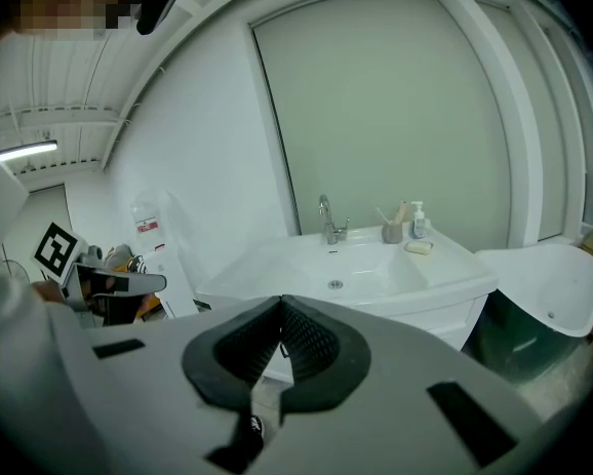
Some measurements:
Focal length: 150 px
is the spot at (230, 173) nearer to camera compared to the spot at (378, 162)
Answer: No.
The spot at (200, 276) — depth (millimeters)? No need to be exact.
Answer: Roughly 1361 mm from the viewpoint.
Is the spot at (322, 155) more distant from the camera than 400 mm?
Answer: Yes.
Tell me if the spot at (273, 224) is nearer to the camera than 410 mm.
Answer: No.
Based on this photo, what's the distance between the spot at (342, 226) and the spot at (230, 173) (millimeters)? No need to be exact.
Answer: Straight line: 793 mm.
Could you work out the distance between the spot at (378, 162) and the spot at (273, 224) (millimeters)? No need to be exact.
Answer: Somewhere around 709 mm.
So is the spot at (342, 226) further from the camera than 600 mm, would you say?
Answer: Yes.
